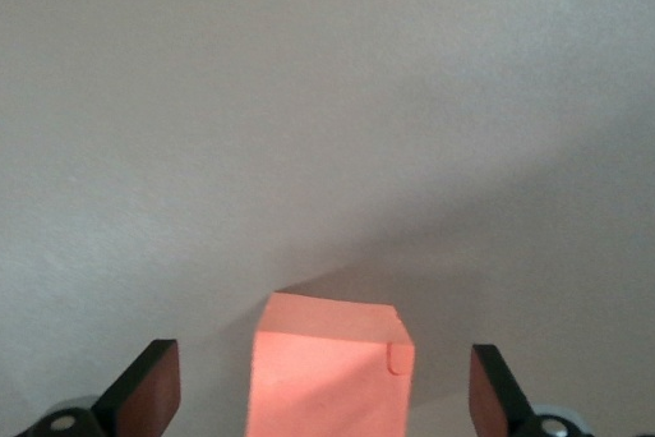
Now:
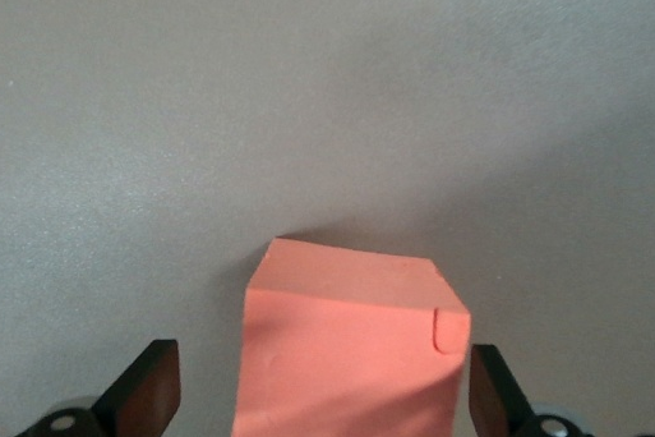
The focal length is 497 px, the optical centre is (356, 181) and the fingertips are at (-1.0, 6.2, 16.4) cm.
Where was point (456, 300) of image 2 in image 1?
[406, 336]
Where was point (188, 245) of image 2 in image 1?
[206, 299]
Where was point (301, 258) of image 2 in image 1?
[294, 307]
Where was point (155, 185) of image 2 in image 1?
[179, 250]
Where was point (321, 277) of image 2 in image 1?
[309, 321]
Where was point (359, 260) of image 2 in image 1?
[337, 307]
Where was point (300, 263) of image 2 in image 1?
[293, 311]
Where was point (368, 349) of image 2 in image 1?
[342, 373]
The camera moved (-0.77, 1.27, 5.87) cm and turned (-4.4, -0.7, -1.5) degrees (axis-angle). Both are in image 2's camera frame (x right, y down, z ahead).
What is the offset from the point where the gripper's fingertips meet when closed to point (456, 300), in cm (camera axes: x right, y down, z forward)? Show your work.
Match in image 1: (406, 336)
Lens distortion: small
Without the rotation = (406, 336) rotated by (4.4, 0.7, 1.5) degrees = (408, 296)
Disparity in x = 408 − 456 = -48 px
Pixels from centre = 408 − 356 = 52 px
Depth = (focal length × move right − pixels from centre × move ahead) / disparity = (497 × (-0.77) − 52 × 5.87) / (-48) = (-382.69 − 305.24) / (-48) = -687.93 / (-48) = 14.3 cm
Right of the camera = (x − centre x) × depth / focal length = (456 − 356) × 14.3 / 497 = 2.9 cm
Down from the camera = (y − centre y) × depth / focal length = (300 − 181) × 14.3 / 497 = 3.4 cm
From the fingertips = (right, down, depth) − fingertips = (2.9, 3.4, 14.3) − (-1.0, 6.2, 16.4) = (3.9, -2.8, -2.1) cm
Between the fingers? no
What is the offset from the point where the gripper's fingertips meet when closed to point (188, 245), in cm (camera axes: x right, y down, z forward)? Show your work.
Match in image 1: (206, 299)
Lens distortion: small
Without the rotation = (206, 299) rotated by (4.4, 0.7, 1.5) degrees = (212, 255)
Disparity in x = 212 − 188 = 24 px
Pixels from centre = 212 − 356 = -144 px
Depth = (focal length × move right − pixels from centre × move ahead) / disparity = (497 × (-0.77) − (-144) × 5.87) / 24 = (-382.69 − (-845.28)) / 24 = 462.59 / 24 = 19.3 cm
Right of the camera = (x − centre x) × depth / focal length = (188 − 356) × 19.3 / 497 = -6.5 cm
Down from the camera = (y − centre y) × depth / focal length = (245 − 181) × 19.3 / 497 = 2.5 cm
From the fingertips = (right, down, depth) − fingertips = (-6.5, 2.5, 19.3) − (-1.0, 6.2, 16.4) = (-5.5, -3.7, 2.9) cm
Between the fingers? no
